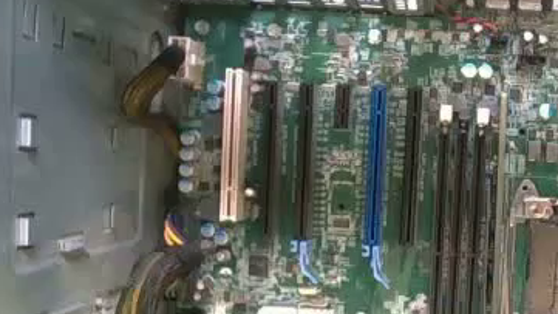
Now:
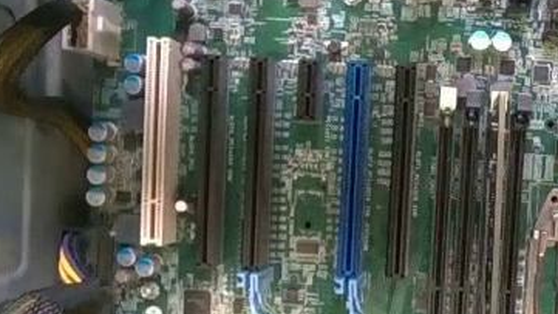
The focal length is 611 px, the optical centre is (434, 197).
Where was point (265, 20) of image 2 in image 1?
[310, 55]
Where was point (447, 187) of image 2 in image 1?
[445, 179]
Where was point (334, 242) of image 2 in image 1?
[361, 219]
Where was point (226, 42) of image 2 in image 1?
[281, 71]
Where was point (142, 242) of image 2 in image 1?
[221, 218]
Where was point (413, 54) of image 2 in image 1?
[420, 80]
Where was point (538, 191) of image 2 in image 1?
[513, 181]
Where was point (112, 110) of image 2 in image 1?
[195, 121]
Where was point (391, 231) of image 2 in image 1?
[404, 211]
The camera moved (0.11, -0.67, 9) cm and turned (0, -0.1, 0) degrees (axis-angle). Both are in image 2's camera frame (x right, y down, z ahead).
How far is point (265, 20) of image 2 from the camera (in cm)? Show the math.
Same point in image 1: (310, 55)
Lens distortion: small
With the camera's turn undone = (310, 55) rotated by (0, 0.1, 0) degrees = (311, 55)
Shift in x = 311 - 265 = 46 px
Pixels from centre = 311 - 434 = -123 px
Depth = (focal length × move right - pixels from centre × move ahead) / shift = (611 × 0.11 - (-123) × 9) / 46 = (67.21 - (-1107)) / 46 = 1174.21 / 46 = 25.5 cm
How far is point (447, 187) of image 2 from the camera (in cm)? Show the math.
Same point in image 1: (445, 179)
Lens distortion: small
With the camera's turn undone = (445, 179) rotated by (0, 0.1, 0) degrees = (446, 179)
Shift in y = 179 - 187 = -8 px, too small to triangulate
Depth ≈ 25.9 cm
